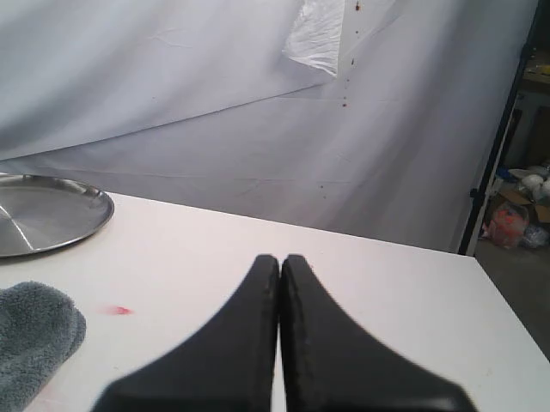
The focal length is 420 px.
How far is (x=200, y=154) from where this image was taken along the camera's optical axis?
4.034ft

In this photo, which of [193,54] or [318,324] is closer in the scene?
[318,324]

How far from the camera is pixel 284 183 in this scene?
1.259 metres

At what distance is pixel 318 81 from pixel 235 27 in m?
0.261

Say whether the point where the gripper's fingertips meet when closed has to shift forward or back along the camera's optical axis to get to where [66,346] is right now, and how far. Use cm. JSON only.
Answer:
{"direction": "forward", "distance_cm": 25.2}

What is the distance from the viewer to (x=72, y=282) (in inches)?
18.95

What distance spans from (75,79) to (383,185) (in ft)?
2.998

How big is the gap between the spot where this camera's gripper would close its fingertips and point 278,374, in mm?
317

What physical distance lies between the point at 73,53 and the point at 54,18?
0.305 ft

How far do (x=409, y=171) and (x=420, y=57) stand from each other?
12.55 inches

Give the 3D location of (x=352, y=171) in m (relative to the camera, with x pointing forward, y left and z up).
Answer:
(1.246, -0.230, 0.054)

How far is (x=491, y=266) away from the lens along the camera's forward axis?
2414 mm

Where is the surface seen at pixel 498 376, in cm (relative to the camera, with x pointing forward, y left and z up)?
(44.4, -23.3, -19.5)

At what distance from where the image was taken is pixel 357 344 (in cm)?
7.2

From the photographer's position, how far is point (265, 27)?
1.117m

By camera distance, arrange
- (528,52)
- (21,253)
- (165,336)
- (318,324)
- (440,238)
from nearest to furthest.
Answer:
(318,324) < (165,336) < (21,253) < (528,52) < (440,238)

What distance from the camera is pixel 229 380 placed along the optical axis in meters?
0.057

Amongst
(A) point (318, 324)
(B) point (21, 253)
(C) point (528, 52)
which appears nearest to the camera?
(A) point (318, 324)

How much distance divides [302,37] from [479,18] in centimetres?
46.3

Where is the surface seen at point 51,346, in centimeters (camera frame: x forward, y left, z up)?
(36.6, 19.0, -13.4)

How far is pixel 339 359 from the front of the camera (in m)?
0.066

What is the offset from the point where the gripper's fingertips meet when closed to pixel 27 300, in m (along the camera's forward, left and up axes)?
(0.259, 0.221, -0.065)

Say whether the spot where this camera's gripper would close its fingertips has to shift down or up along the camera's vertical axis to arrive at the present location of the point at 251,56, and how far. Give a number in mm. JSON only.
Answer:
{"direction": "up", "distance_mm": 392}

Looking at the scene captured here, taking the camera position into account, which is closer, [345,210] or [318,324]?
[318,324]

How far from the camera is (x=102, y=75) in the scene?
115.0cm

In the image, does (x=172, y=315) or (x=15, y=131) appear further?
(x=15, y=131)

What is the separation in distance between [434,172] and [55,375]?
3.676 ft
